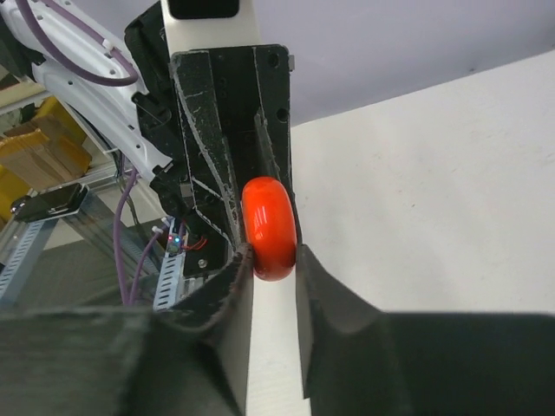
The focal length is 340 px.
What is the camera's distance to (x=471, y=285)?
1.256ft

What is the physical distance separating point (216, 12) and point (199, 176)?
9.9cm

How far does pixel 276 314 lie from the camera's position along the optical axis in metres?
0.430

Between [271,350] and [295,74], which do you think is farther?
[295,74]

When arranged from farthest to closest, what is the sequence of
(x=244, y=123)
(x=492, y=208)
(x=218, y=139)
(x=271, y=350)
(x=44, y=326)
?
(x=492, y=208) > (x=271, y=350) > (x=244, y=123) > (x=218, y=139) > (x=44, y=326)

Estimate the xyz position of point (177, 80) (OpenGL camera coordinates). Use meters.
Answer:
(-0.057, 0.073, -0.188)

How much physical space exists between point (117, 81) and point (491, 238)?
0.464 metres

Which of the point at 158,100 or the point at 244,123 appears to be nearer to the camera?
the point at 244,123

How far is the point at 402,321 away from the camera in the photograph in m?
0.039

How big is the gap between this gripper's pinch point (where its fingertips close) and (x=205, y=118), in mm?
90

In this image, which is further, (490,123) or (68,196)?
(68,196)

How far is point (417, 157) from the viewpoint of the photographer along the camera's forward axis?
546 millimetres

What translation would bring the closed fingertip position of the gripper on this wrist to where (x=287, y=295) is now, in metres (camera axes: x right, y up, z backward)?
(0.013, -0.094, -0.295)

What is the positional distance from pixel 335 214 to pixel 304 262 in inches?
15.76

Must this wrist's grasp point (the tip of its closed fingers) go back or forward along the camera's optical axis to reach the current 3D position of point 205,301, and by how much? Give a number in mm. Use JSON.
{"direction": "back", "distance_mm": 66}

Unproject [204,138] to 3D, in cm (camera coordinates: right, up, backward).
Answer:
(-4.1, 4.0, -18.7)

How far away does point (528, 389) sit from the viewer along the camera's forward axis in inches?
1.17

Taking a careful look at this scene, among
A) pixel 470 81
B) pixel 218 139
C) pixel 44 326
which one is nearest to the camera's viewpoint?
pixel 44 326

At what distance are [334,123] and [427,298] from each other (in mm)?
404

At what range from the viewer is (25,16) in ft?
1.090

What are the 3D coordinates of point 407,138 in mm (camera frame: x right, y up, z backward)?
(223, 125, -584)

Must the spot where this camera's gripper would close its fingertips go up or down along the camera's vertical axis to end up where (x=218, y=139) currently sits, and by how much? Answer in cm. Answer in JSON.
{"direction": "up", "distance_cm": 5.7}

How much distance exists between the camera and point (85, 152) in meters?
0.859

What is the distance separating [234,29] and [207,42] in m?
0.018

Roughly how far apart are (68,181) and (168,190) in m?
0.539

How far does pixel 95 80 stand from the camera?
346mm

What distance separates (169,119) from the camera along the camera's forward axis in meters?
0.321
